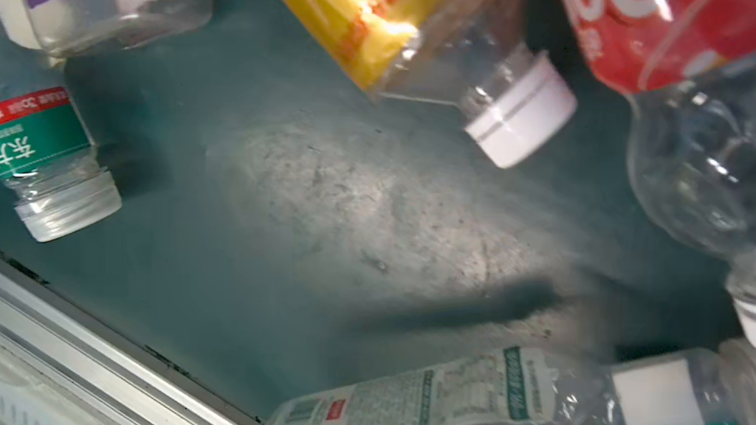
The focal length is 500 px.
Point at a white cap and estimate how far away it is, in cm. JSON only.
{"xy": [531, 109], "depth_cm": 14.2}
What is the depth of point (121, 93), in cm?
24.3
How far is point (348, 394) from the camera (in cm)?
21.8
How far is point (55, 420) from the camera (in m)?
0.355
